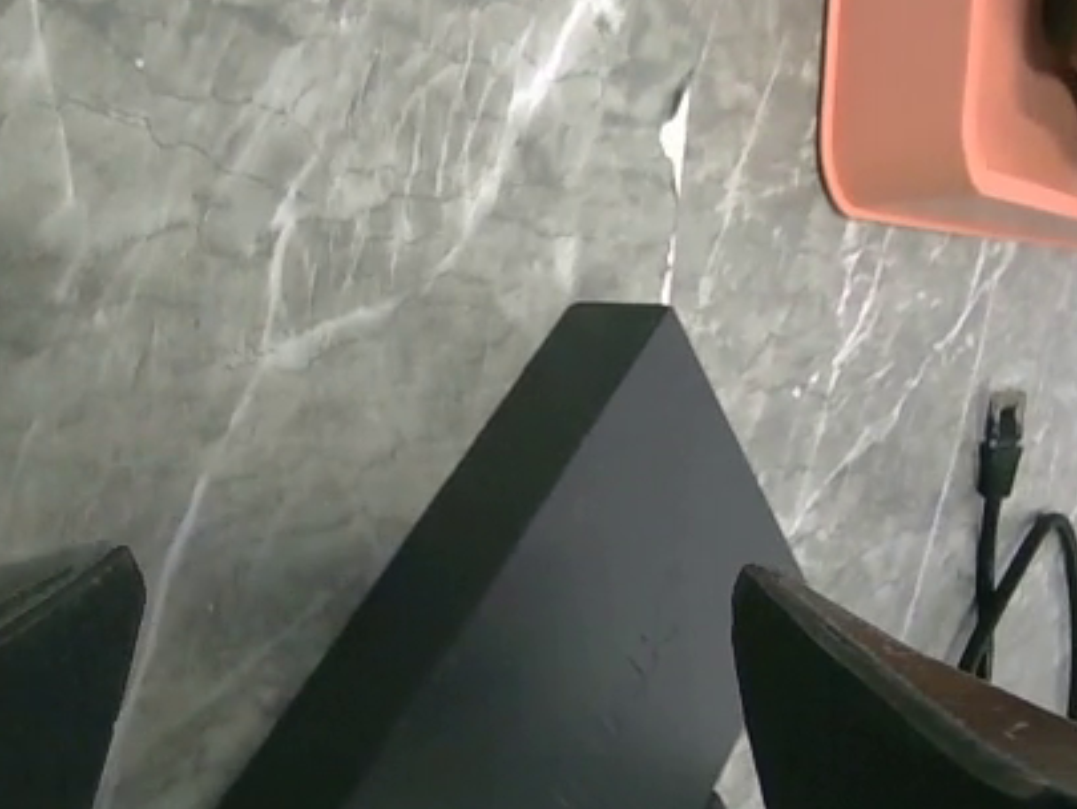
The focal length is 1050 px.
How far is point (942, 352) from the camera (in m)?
0.370
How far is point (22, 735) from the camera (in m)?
0.113
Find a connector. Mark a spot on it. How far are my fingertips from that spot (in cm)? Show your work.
Where the fingertips would meet: pixel (431, 586), depth ≈ 14.9 cm
Connector: pixel (1003, 421), depth ≈ 39.6 cm
Ahead = object depth - fingertip depth = 39.6 - 14.9 = 24.7 cm
Right of the fingertips ≈ 20.9 cm
Down from the fingertips ≈ -3.3 cm
Total distance = sqrt(ahead^2 + right^2 + down^2) = sqrt(24.7^2 + 20.9^2 + (-3.3)^2) = 32.5 cm
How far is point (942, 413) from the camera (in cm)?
37.7
